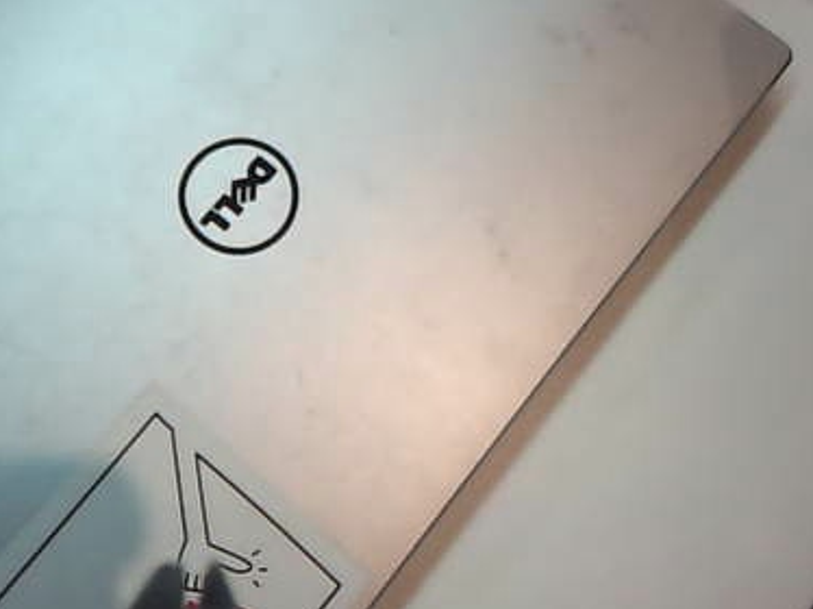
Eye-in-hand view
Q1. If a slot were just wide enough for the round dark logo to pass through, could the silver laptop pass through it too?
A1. no

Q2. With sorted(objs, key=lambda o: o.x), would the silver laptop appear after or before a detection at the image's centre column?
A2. before

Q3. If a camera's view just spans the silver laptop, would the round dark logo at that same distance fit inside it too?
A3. yes

